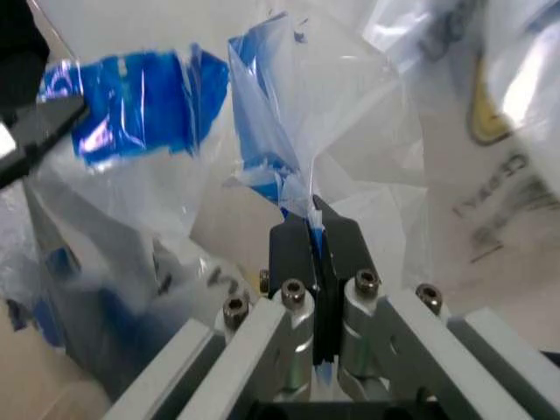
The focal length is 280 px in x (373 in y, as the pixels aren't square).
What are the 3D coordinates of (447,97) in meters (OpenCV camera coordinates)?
(0.173, -0.088, 0.283)

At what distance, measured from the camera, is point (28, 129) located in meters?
0.136

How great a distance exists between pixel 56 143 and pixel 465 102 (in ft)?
1.121

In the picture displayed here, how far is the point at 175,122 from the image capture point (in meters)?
0.185

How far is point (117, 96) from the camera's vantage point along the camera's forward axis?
0.165 m

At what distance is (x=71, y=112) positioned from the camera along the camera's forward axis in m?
0.150

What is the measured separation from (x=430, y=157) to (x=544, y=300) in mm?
271

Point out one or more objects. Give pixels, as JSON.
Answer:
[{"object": "garbage bag", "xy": [262, 131]}]

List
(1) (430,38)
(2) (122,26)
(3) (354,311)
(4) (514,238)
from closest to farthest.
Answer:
(3) (354,311), (1) (430,38), (4) (514,238), (2) (122,26)

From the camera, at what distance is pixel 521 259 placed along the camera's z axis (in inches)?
15.06

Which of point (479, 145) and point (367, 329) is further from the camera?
point (479, 145)

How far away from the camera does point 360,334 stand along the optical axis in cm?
8.8

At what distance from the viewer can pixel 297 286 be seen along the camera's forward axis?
0.288 ft

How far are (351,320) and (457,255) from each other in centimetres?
33.2

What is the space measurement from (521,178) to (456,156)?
0.081 meters

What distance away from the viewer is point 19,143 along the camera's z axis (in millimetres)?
135

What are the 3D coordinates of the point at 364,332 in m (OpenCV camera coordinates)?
(0.027, 0.027, 0.087)

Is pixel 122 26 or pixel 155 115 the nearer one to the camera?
pixel 155 115
